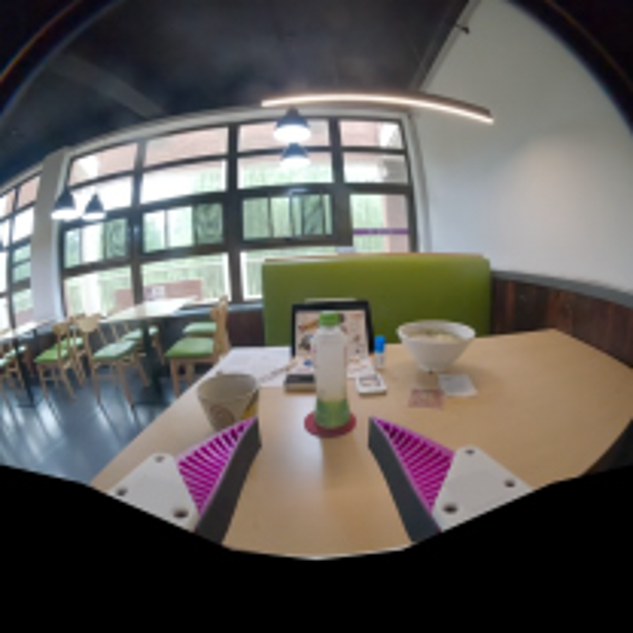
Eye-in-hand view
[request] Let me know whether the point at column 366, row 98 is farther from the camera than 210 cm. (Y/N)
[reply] N
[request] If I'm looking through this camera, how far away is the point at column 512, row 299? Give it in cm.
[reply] 112.0 cm
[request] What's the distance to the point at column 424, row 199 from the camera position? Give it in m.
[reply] 2.793 m
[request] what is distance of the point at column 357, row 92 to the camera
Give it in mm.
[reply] 2192 mm
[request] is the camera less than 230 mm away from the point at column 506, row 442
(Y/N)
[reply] N
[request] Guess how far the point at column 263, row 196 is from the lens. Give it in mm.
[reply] 2946 mm
